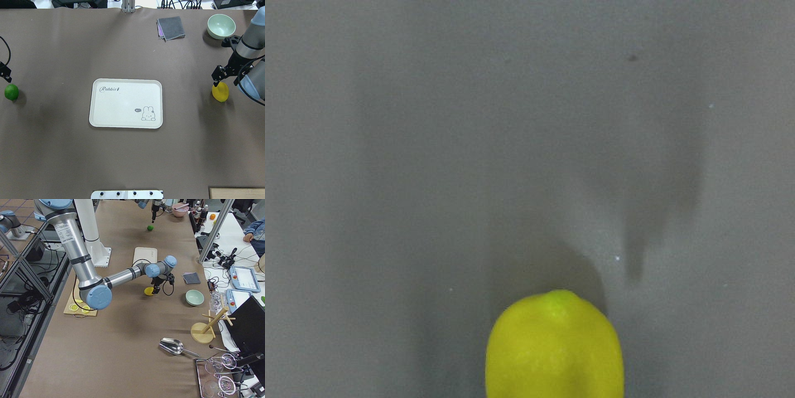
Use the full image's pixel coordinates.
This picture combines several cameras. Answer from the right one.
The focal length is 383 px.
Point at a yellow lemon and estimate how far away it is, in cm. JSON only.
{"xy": [555, 345], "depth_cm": 15.3}
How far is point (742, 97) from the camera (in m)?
0.17
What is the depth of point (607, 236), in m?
0.19
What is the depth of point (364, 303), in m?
0.21
